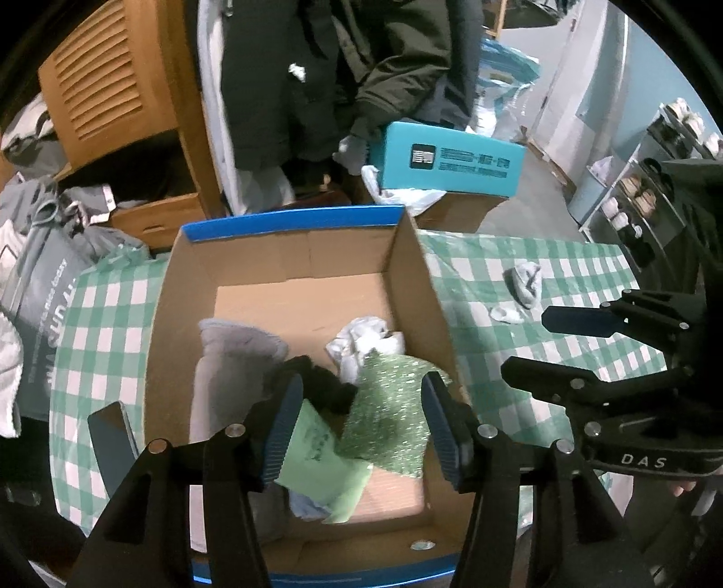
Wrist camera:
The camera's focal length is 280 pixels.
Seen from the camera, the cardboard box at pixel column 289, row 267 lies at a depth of 31 centimeters.
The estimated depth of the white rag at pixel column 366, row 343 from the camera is 25 centimeters.
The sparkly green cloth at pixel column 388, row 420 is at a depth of 21 centimeters.
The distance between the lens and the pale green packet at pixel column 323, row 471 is 19 centimeters.
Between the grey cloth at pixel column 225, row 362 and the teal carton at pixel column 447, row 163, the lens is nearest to the grey cloth.
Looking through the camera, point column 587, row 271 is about 40 centimeters away.
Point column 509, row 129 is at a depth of 48 centimeters.
